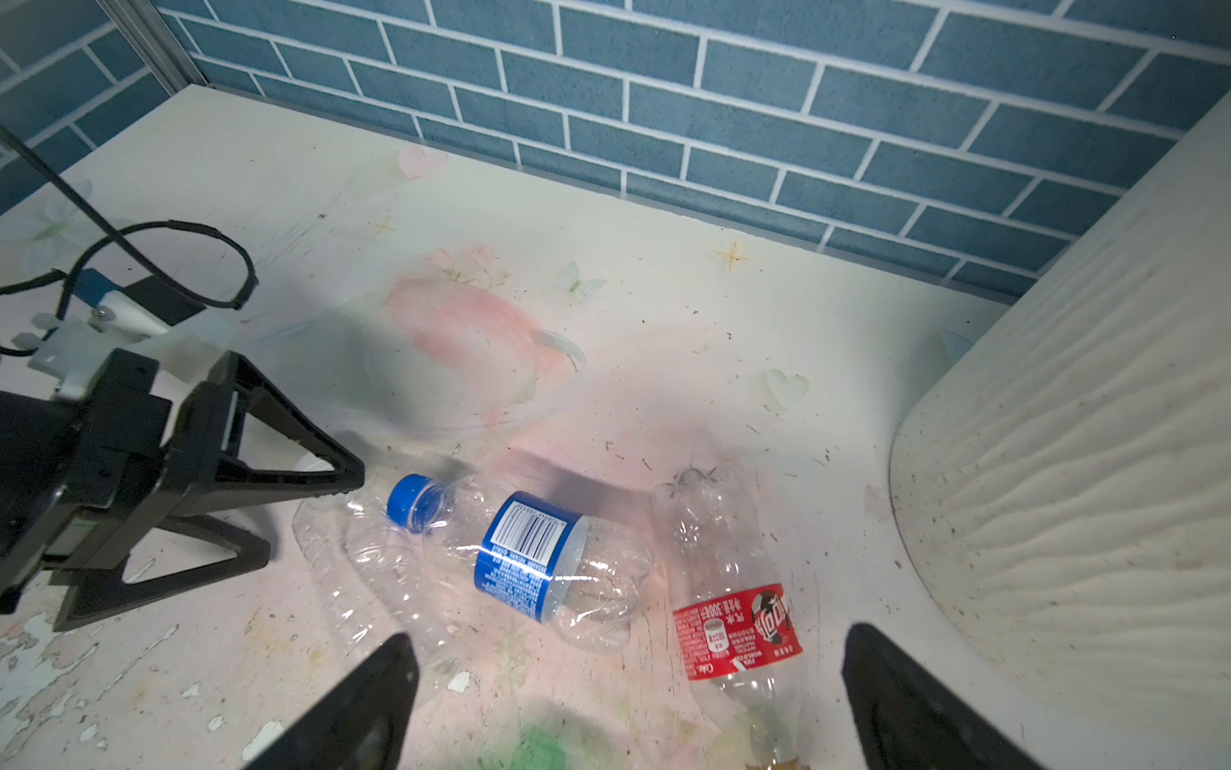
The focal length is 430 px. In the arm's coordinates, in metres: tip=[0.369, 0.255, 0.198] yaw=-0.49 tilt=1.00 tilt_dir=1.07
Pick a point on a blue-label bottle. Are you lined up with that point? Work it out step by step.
Blue-label bottle: at (531, 559)
Where the gripper would land if lowered vertically: (619, 670)
Error right in the picture ≈ -0.045 m
Error up in the picture ≈ 0.045 m
Picture right, in the arm's axes = (cos(yaw), sin(yaw)) = (cos(-0.49), sin(-0.49)) = (0.882, -0.471)
Picture up, in the arm's axes = (-sin(yaw), cos(yaw)) = (0.471, 0.882)
Move = error right · picture right + error up · picture up = -0.045 · (0.882, -0.471) + 0.045 · (0.471, 0.882) = (-0.018, 0.061) m
Target = tip + move = (0.369, 0.255) + (-0.018, 0.061) = (0.351, 0.316) m
Distance to move = √((-0.018)² + 0.061²) = 0.064 m
Lined up (within 0.02 m)? 0.064 ≥ 0.02, so no
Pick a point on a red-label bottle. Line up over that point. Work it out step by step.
Red-label bottle: at (733, 627)
Where the gripper would land if lowered vertically: (619, 670)
Error right in the picture ≈ 0.056 m
Error up in the picture ≈ 0.015 m
Picture right, in the arm's axes = (cos(yaw), sin(yaw)) = (cos(-0.49), sin(-0.49)) = (0.882, -0.471)
Picture up, in the arm's axes = (-sin(yaw), cos(yaw)) = (0.471, 0.882)
Move = error right · picture right + error up · picture up = 0.056 · (0.882, -0.471) + 0.015 · (0.471, 0.882) = (0.056, -0.013) m
Target = tip + move = (0.369, 0.255) + (0.056, -0.013) = (0.425, 0.242) m
Distance to move = √(0.056² + (-0.013)²) = 0.057 m
Lined up to begin with (within 0.02 m)? 0.057 ≥ 0.02, so no
